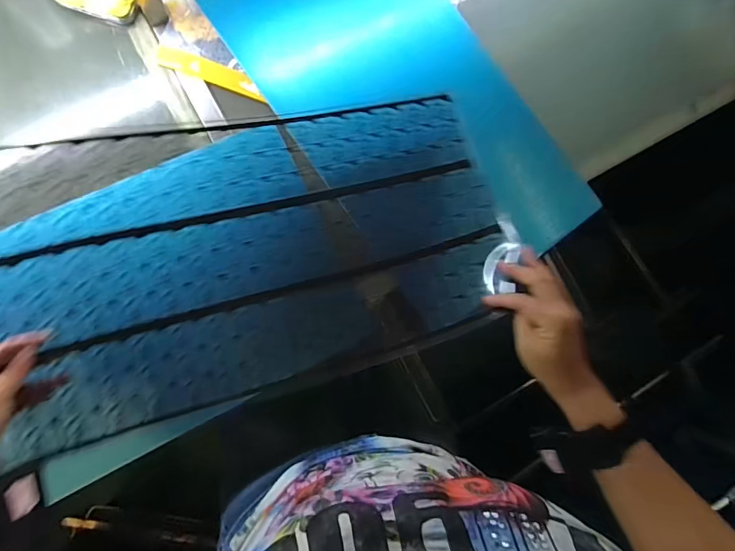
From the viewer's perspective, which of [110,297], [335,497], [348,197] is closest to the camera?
[335,497]

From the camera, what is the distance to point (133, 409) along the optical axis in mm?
521

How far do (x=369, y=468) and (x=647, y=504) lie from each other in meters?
0.268

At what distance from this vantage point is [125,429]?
0.518 meters

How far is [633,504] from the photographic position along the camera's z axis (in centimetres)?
45.2

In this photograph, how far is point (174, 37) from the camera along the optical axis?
619mm

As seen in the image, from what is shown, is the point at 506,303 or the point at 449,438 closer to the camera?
the point at 506,303

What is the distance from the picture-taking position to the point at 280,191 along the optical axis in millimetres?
576

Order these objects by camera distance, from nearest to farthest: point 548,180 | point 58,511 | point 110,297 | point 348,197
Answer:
point 110,297 < point 348,197 < point 548,180 < point 58,511

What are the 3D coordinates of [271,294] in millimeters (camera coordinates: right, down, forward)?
(-122, 21, 562)

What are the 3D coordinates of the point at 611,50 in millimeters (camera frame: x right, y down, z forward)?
(561, -521, 991)

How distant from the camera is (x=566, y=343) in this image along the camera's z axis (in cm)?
46.7

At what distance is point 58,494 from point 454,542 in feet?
1.669

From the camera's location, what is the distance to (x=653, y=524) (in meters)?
0.438

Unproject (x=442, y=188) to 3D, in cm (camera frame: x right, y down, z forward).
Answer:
(10.3, -12.3, 61.4)

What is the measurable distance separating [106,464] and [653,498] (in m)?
0.605

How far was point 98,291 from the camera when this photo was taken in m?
0.493

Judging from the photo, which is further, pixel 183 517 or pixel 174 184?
pixel 183 517

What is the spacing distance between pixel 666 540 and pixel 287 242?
0.489 m

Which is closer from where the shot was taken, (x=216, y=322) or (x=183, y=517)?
(x=216, y=322)

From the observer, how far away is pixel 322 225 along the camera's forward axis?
0.574m

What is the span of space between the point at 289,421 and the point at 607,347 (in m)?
0.971

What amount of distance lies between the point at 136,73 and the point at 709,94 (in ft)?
3.064
